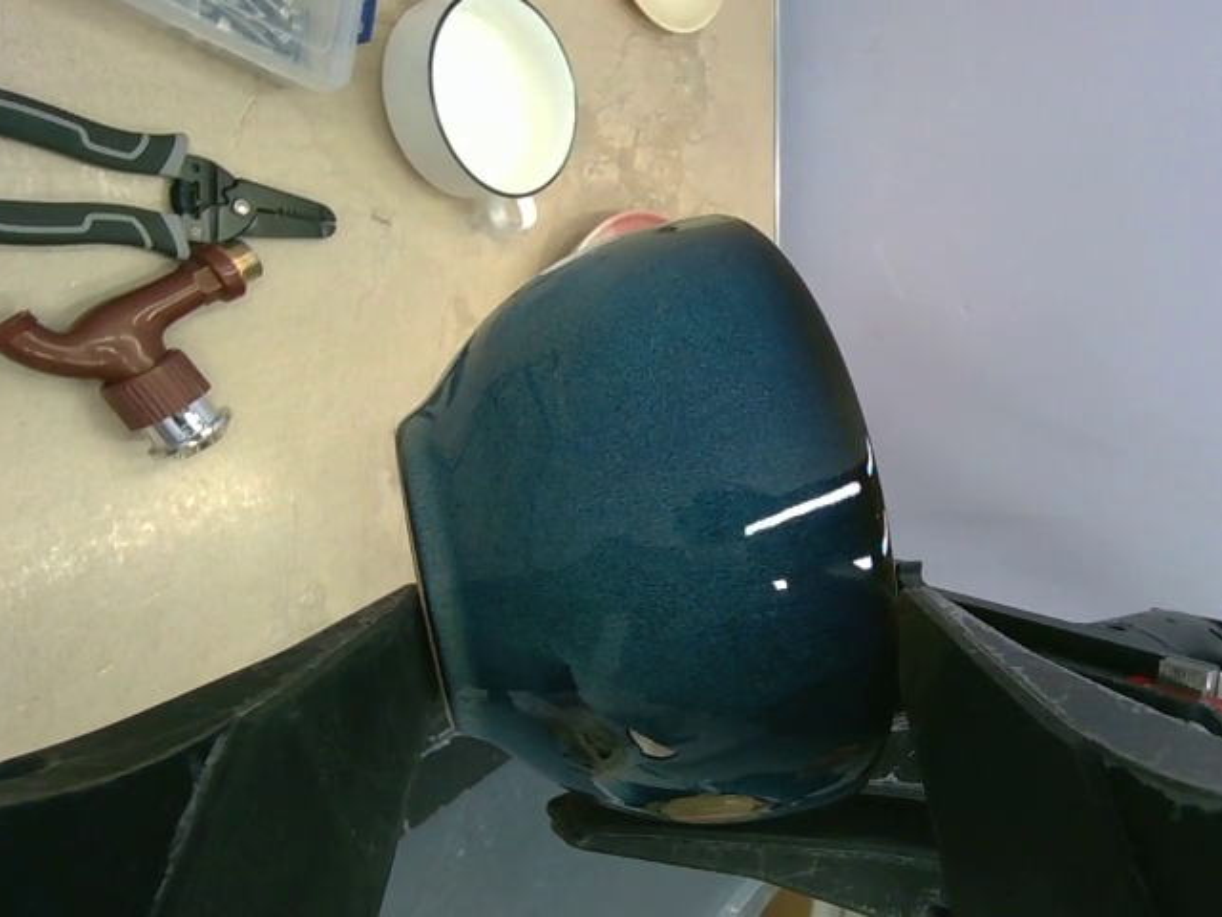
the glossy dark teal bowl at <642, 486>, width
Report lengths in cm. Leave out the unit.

7.2

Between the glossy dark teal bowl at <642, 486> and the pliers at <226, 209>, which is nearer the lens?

glossy dark teal bowl

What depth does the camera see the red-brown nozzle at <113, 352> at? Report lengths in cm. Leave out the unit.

34.7

